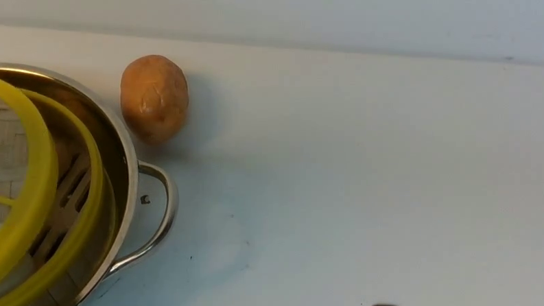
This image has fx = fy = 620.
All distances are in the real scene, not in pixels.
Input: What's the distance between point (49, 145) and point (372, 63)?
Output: Approx. 13.9 in.
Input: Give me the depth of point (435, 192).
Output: Approx. 21.9 in.
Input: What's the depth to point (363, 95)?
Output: Approx. 24.5 in.
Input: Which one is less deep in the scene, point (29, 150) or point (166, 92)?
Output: Point (29, 150).
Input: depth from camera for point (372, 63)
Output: Approx. 25.4 in.
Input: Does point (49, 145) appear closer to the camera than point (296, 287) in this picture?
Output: Yes.
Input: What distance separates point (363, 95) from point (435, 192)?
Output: Approx. 4.9 in.
